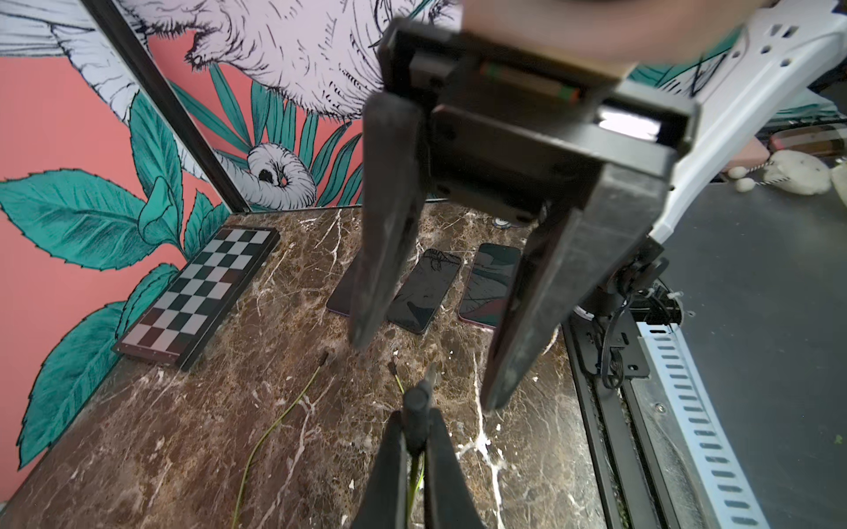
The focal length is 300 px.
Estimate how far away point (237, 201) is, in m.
0.782
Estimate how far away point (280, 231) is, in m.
0.660
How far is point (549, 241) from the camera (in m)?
0.096
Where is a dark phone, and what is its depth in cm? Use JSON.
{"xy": [416, 303], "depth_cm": 46.7}
